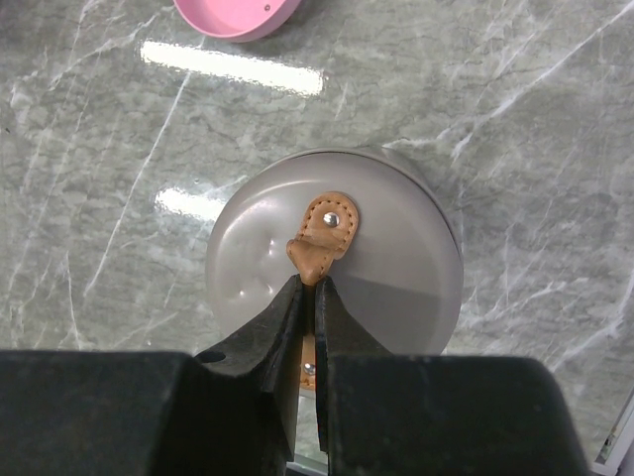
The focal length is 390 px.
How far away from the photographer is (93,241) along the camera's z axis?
0.380 meters

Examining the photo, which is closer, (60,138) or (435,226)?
(435,226)

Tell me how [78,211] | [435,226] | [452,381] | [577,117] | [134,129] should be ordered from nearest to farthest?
[452,381], [435,226], [577,117], [134,129], [78,211]

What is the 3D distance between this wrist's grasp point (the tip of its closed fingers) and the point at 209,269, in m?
0.046

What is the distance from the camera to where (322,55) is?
293 mm

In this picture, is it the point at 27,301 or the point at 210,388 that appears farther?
the point at 27,301

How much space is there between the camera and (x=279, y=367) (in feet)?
0.240

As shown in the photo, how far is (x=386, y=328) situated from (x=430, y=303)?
2.0 cm

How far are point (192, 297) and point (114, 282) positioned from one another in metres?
0.087

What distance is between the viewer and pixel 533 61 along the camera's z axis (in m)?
0.265

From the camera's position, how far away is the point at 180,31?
31.1 cm

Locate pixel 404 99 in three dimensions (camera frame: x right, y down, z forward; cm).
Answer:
(6.0, -10.1, 28.8)

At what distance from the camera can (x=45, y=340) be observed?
428mm

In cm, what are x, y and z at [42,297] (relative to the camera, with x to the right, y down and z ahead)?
(-30.3, 6.7, 41.4)

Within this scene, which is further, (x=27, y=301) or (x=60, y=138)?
(x=27, y=301)

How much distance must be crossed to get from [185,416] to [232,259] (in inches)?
5.03

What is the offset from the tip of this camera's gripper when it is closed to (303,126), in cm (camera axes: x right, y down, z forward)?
(-1.1, -10.5, 15.9)

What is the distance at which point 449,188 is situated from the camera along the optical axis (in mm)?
297

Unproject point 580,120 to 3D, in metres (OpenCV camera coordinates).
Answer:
(0.177, -0.080, 0.267)

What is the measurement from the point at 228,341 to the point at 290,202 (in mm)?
74

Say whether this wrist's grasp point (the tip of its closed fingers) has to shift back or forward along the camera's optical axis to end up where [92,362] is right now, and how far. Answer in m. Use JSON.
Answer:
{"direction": "back", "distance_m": 0.116}

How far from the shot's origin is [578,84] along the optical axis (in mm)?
262

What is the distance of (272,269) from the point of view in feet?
0.509

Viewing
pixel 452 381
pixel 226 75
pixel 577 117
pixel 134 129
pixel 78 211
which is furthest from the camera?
pixel 78 211

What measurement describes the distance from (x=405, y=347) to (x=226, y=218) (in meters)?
0.089

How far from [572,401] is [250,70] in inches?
14.76

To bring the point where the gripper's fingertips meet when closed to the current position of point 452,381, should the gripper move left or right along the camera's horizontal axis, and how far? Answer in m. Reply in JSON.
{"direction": "right", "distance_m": 0.016}
